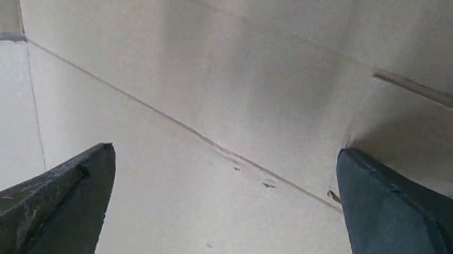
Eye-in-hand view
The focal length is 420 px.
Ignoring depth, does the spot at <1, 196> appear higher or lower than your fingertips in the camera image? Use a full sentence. In the camera image, the spot at <1, 196> appears lower than the fingertips.
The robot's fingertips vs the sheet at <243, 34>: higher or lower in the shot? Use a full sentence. The robot's fingertips are lower in the shot.
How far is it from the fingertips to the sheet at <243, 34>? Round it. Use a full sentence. Measured at the fingertips, my distance to the sheet at <243, 34> is 5 centimeters.
